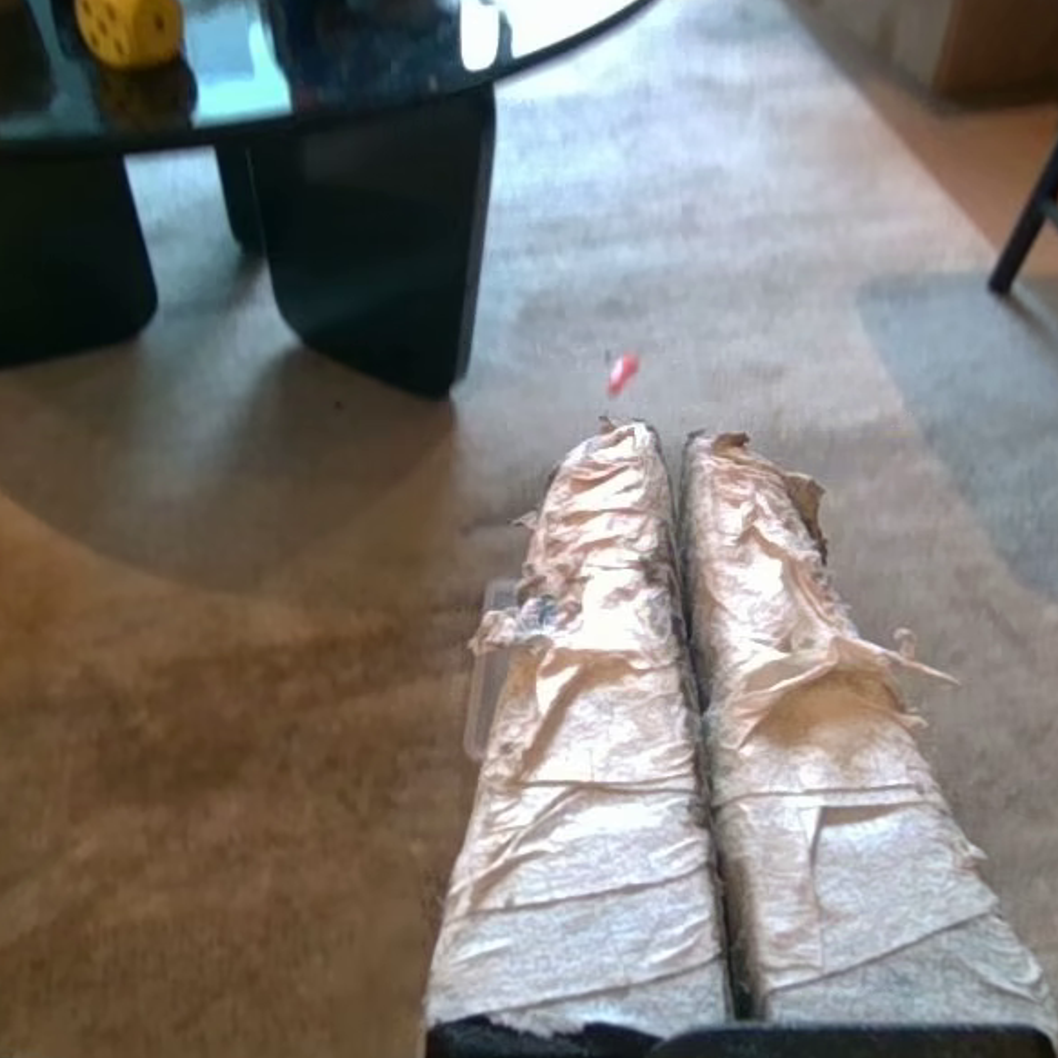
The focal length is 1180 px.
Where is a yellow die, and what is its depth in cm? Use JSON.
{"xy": [124, 2], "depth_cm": 74.3}
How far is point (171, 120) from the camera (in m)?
0.72
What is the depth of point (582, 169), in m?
1.58
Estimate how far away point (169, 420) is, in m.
1.19
